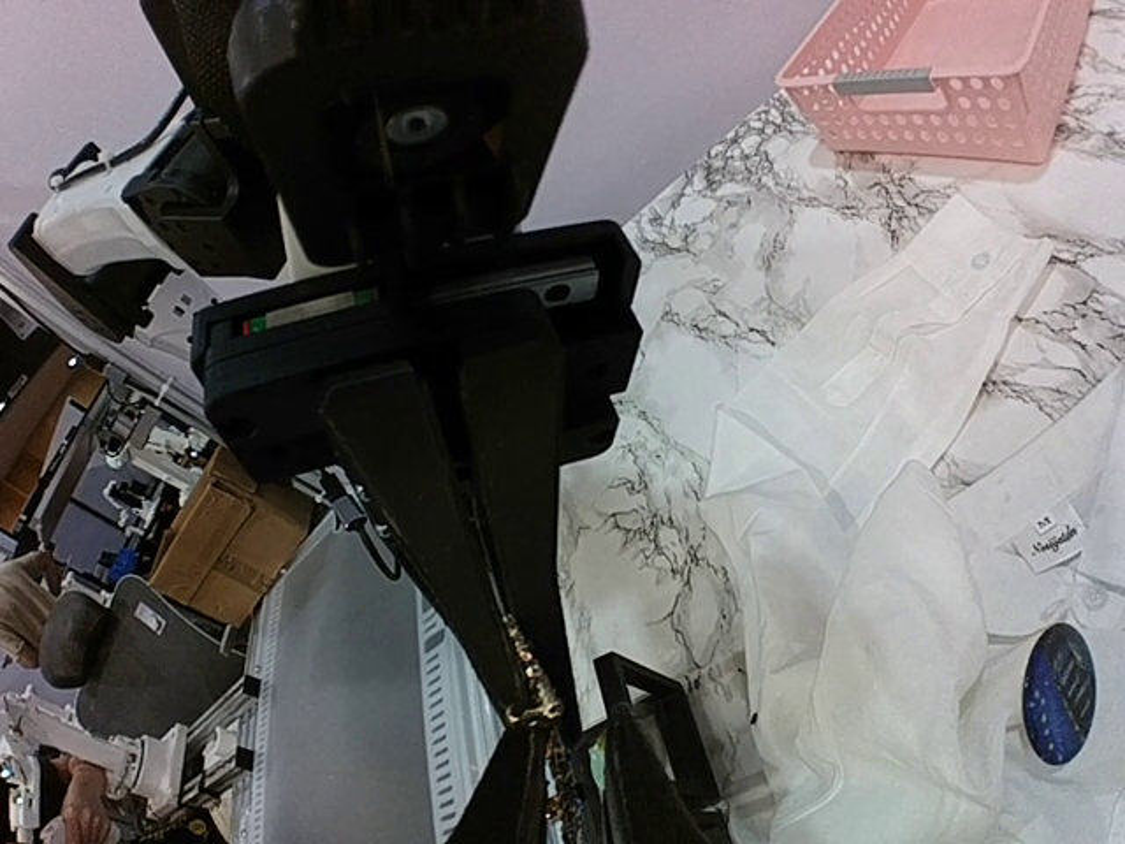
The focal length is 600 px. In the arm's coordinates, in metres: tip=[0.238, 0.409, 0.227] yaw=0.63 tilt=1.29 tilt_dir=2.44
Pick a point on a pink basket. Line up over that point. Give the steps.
Pink basket: at (907, 78)
Spot straight below the gripper: (842, 777)
Error right in the image ~ 0.193 m
Error up in the image ~ 0.326 m
Image right, in the arm's axes = (cos(yaw), sin(yaw)) = (cos(0.63), sin(0.63)) = (0.808, 0.589)
Image up, in the arm's axes = (-sin(yaw), cos(yaw)) = (-0.589, 0.808)
Move = error right * image right + error up * image up = 0.193 * (0.808, 0.589) + 0.326 * (-0.589, 0.808) = (-0.036, 0.377) m
Goal = tip + move = (0.238, 0.409) + (-0.036, 0.377) = (0.202, 0.786) m
Distance to move = sqrt((-0.036)**2 + 0.377**2) = 0.379 m
Lined up to begin with (within 0.02 m)? 0.379 >= 0.02, so no
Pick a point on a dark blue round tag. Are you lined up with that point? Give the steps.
Dark blue round tag: at (1052, 707)
Spot straight below the gripper: (842, 777)
Error right in the image ~ 0.077 m
Error up in the image ~ -0.006 m (as if seen from straight overhead; perspective puts the point's pixel above the landing spot)
Image right, in the arm's axes = (cos(yaw), sin(yaw)) = (cos(0.63), sin(0.63)) = (0.808, 0.589)
Image up, in the arm's axes = (-sin(yaw), cos(yaw)) = (-0.589, 0.808)
Move = error right * image right + error up * image up = 0.077 * (0.808, 0.589) + (-0.006) * (-0.589, 0.808) = (0.066, 0.041) m
Goal = tip + move = (0.238, 0.409) + (0.066, 0.041) = (0.304, 0.450) m
Distance to move = sqrt(0.066**2 + 0.041**2) = 0.078 m
Lined up (within 0.02 m)? 0.078 >= 0.02, so no
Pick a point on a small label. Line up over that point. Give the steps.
Small label: at (1052, 540)
Spot straight below the gripper: (842, 777)
Error right in the image ~ 0.107 m
Error up in the image ~ 0.068 m
Image right, in the arm's axes = (cos(yaw), sin(yaw)) = (cos(0.63), sin(0.63)) = (0.808, 0.589)
Image up, in the arm's axes = (-sin(yaw), cos(yaw)) = (-0.589, 0.808)
Move = error right * image right + error up * image up = 0.107 * (0.808, 0.589) + 0.068 * (-0.589, 0.808) = (0.046, 0.118) m
Goal = tip + move = (0.238, 0.409) + (0.046, 0.118) = (0.284, 0.527) m
Distance to move = sqrt(0.046**2 + 0.118**2) = 0.127 m
Lined up to begin with (within 0.02 m)? 0.127 >= 0.02, so no
